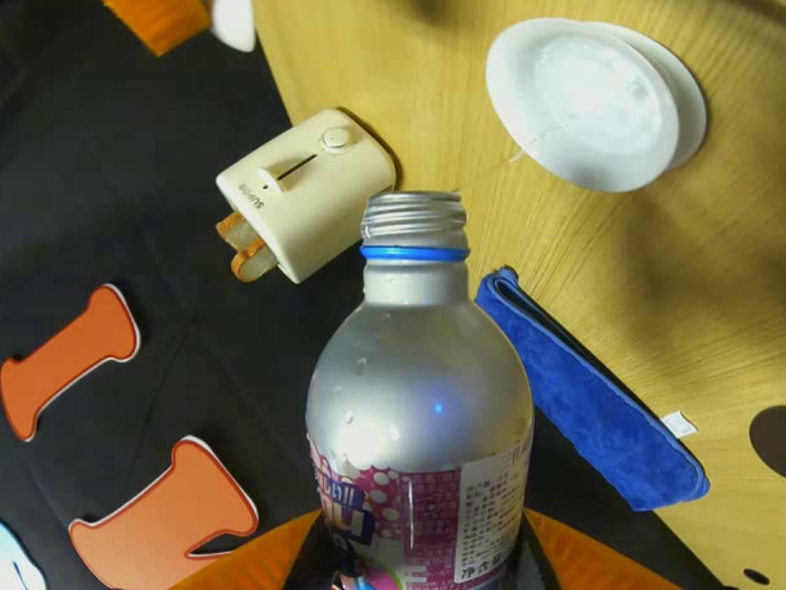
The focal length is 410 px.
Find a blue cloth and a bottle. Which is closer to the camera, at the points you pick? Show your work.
Blue cloth: at (645, 462), depth ~ 35.5 cm
Bottle: at (417, 388), depth ~ 8.7 cm
Depths: 8.7 < 35.5
Answer: bottle
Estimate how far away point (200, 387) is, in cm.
44.0
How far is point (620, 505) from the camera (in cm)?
45.5
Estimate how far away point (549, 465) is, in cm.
47.5
